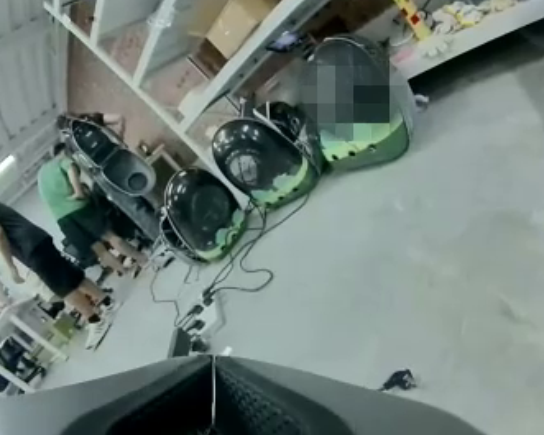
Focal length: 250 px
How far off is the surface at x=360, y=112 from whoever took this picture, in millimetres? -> roughly 686 millimetres
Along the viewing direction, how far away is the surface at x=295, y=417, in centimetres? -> roughly 5.8 centimetres
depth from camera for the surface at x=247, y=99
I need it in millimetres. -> roughly 1039 millimetres
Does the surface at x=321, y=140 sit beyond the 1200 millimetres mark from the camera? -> no
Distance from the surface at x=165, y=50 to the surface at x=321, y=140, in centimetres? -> roughly 110.9 centimetres
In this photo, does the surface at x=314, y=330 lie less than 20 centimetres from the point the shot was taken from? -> no
